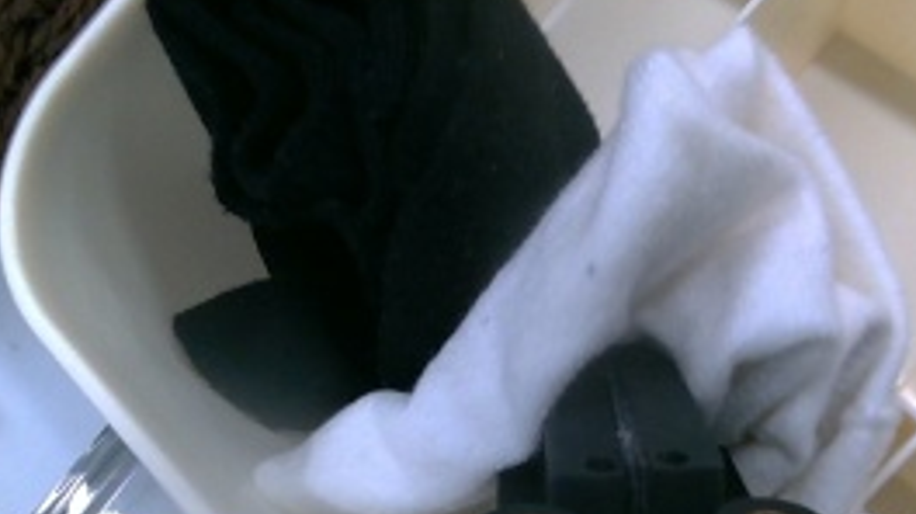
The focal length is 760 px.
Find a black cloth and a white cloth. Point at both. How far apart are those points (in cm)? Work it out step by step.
Black cloth: at (386, 98), depth ~ 9.4 cm
White cloth: at (765, 255), depth ~ 8.7 cm
Gap across the image ~ 4.9 cm
Depth gap = 9.4 - 8.7 = 0.7 cm
Total distance = sqrt(gap across the image**2 + depth gap**2) = sqrt(4.9**2 + 0.7**2) = 4.9 cm
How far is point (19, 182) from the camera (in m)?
0.10
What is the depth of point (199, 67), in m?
0.10
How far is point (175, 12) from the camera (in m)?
0.10
